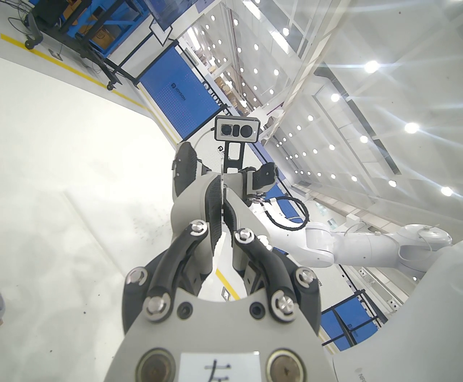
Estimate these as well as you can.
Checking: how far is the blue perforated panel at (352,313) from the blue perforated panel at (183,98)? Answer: Approx. 4595 mm.
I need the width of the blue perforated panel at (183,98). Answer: Approx. 915 mm.
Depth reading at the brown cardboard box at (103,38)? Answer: Approx. 2239 mm.
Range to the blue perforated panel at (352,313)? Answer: Approx. 2443 mm.
